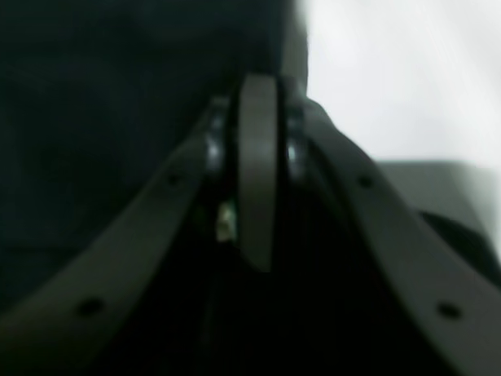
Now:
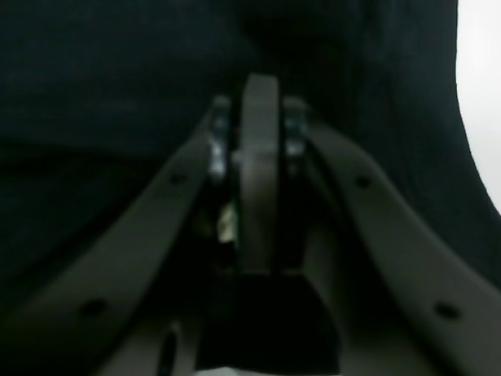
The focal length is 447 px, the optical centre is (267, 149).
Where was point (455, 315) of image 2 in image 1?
on the gripper
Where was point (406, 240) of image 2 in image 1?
on the gripper
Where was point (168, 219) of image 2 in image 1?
on the gripper
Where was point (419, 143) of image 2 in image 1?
out of view
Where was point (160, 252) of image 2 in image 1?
on the gripper
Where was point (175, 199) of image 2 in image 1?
on the gripper
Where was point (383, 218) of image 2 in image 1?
on the gripper
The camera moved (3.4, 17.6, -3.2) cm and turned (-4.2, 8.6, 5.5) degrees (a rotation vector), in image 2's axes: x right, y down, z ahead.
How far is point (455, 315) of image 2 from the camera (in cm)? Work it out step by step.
In image 1: it moves with the camera, so can't triangulate
Estimated depth ≈ 5.8 cm
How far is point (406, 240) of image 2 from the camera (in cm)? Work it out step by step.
In image 1: it moves with the camera, so can't triangulate
Estimated depth ≈ 7.1 cm
